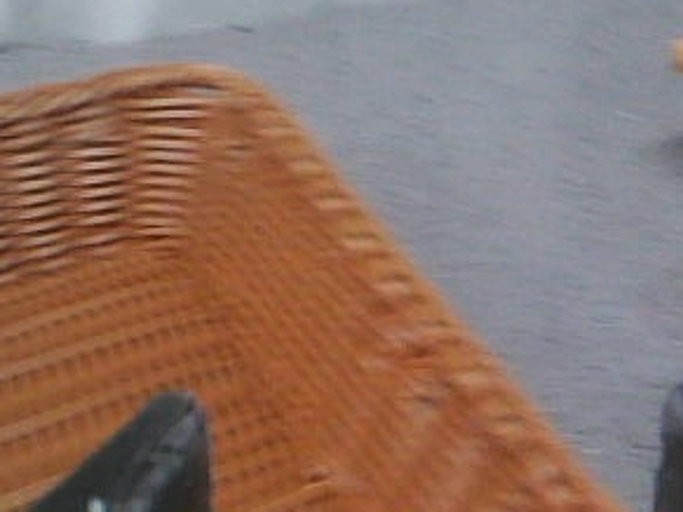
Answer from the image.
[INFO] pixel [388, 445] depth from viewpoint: 12.2 inches
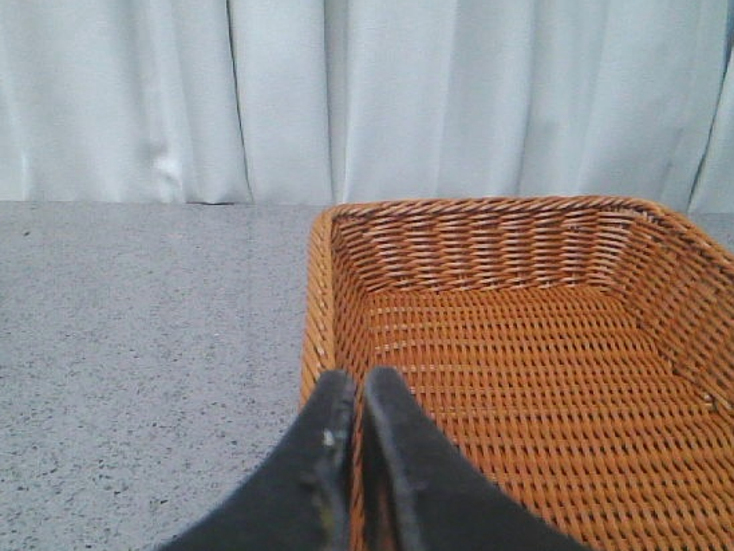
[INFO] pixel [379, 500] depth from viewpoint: 3.3 inches
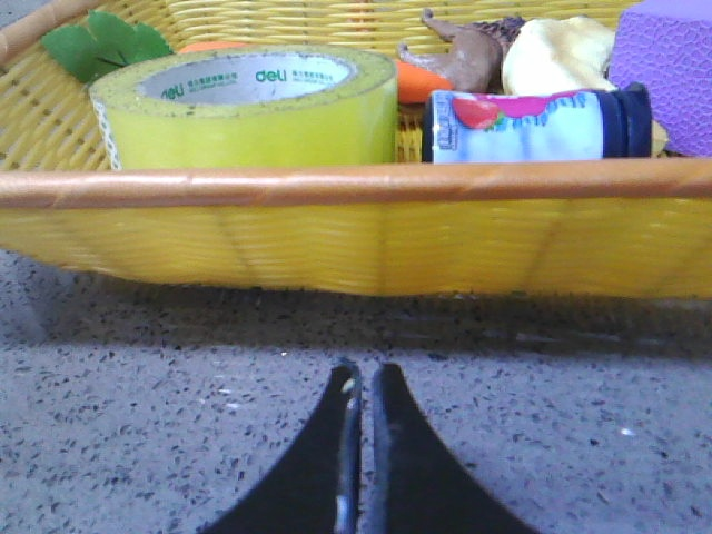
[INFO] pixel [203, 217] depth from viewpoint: 5.6 inches
